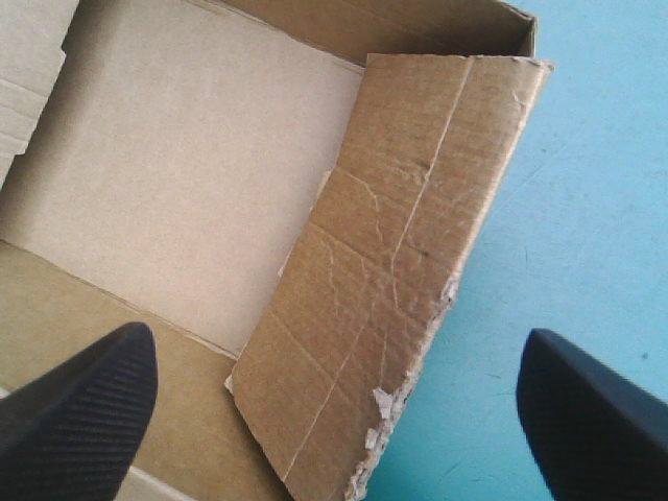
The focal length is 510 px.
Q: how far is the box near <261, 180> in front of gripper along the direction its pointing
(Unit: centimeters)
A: 17.4
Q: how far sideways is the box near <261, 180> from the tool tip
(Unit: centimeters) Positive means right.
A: -4.2
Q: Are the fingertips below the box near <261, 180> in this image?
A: yes
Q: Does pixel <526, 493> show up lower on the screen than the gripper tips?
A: yes
